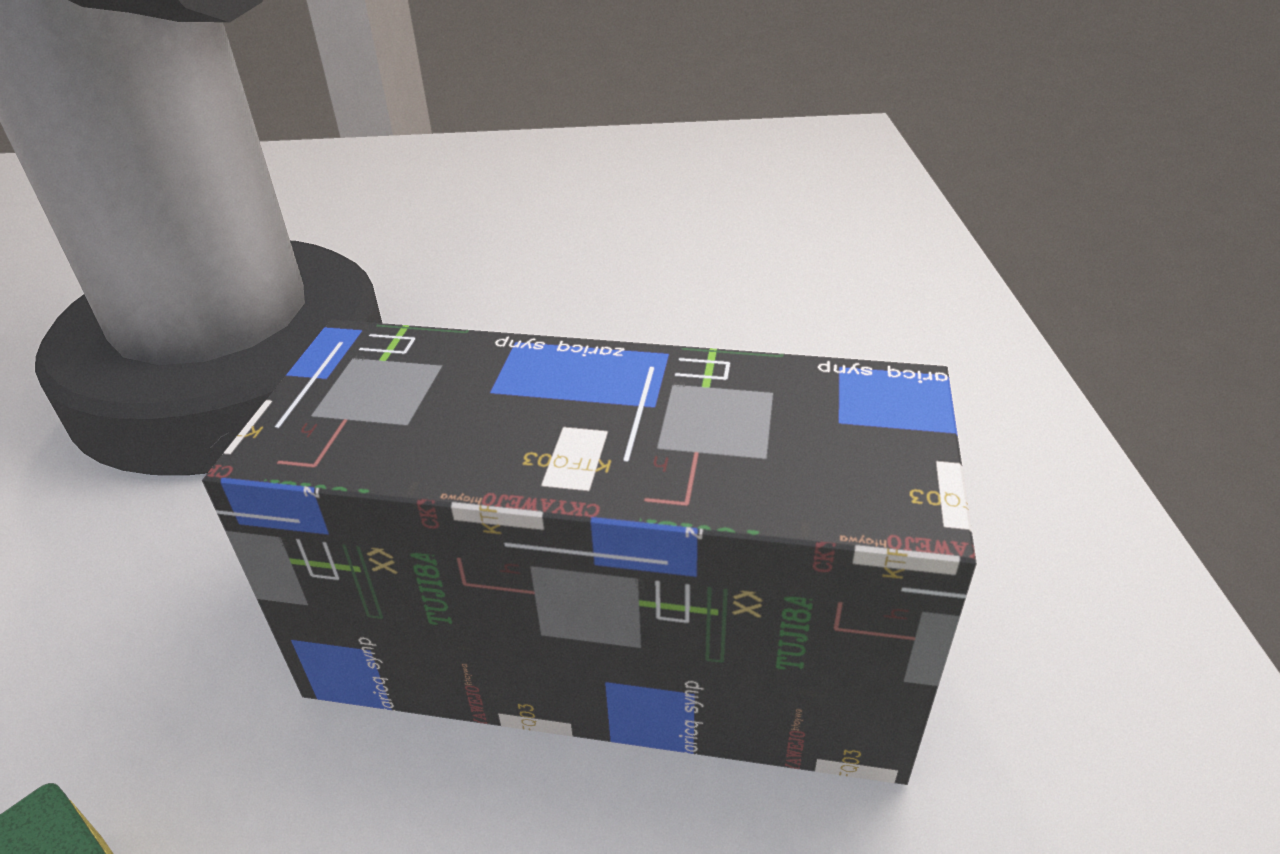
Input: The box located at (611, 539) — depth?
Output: Approx. 19.6 cm
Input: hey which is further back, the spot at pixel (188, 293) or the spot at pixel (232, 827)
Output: The spot at pixel (188, 293)
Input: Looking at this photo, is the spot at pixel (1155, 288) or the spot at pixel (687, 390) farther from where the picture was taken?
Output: The spot at pixel (1155, 288)
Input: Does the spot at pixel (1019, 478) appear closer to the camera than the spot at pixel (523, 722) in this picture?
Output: No
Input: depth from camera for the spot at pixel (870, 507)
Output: Approx. 19.3 cm
